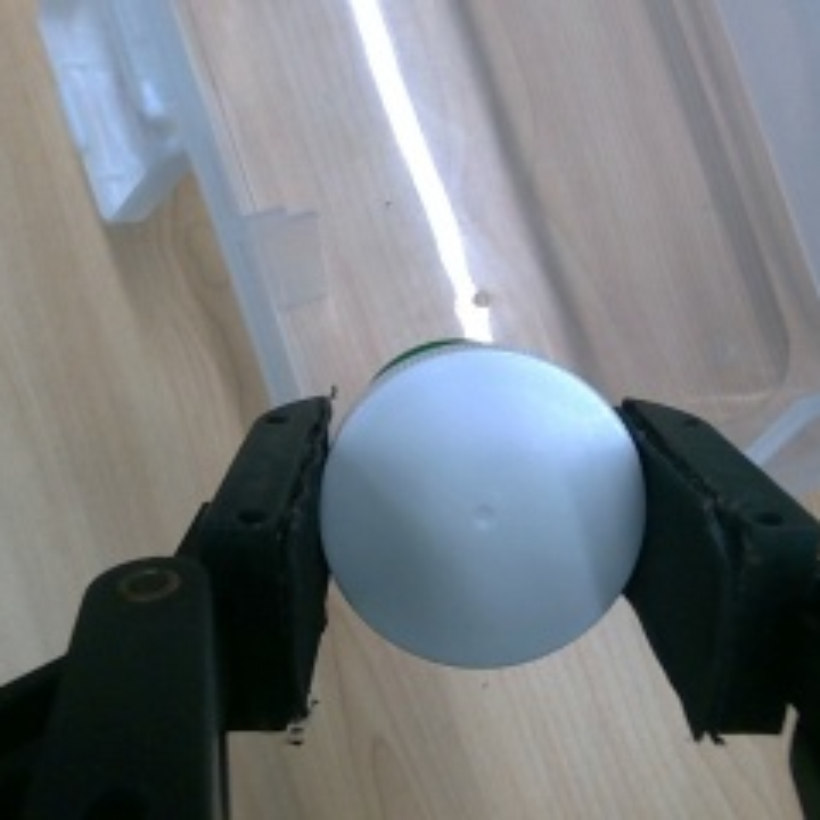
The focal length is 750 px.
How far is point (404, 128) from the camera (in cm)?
27.2
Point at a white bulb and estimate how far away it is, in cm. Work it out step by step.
Position in the image: (483, 493)
Opposite edges: (322, 505), (644, 505)
Size in the image = 644 − 322 = 322 px
Physical size ≈ 3.8 cm
Depth = focal length × physical size ÷ size in the image = 750 × 3.8 ÷ 322 = 8.9 cm
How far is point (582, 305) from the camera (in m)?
0.273
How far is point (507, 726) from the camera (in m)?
0.264
